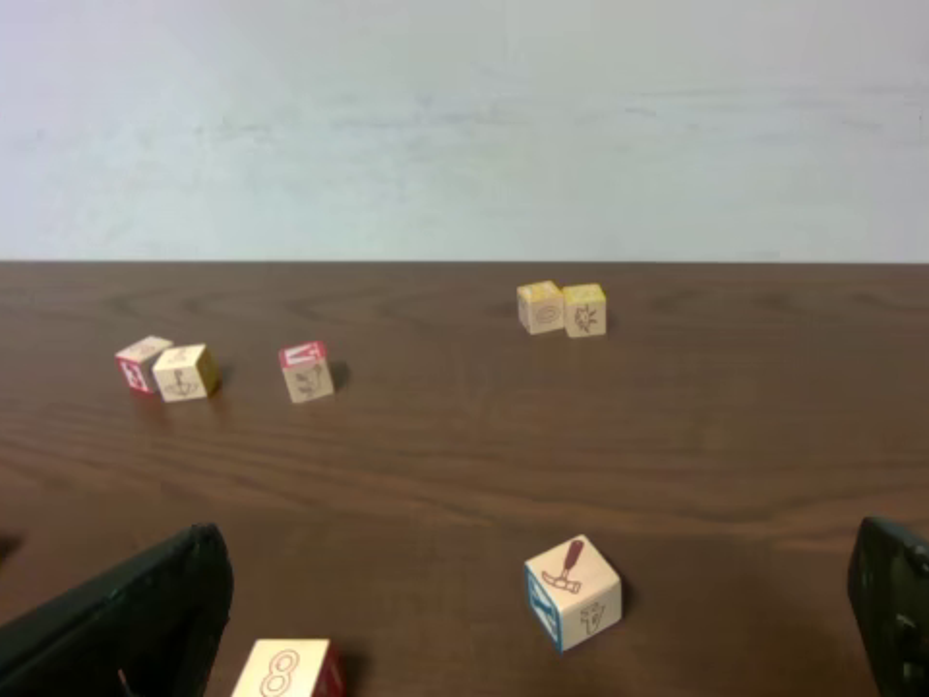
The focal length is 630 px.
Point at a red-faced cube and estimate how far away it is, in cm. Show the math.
Position in the image: (138, 357)
Opposite edges: (132, 387), (148, 337)
Size in pixels = sqrt((148 - 132)^2 + (387 - 337)^2) = 52 px
Physical size ≈ 3.8 cm
Depth = focal length * physical size / size in pixels = 630 * 3.8 / 52 = 46.0 cm
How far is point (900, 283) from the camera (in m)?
0.52
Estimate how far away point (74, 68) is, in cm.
59.2
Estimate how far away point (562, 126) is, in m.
0.54
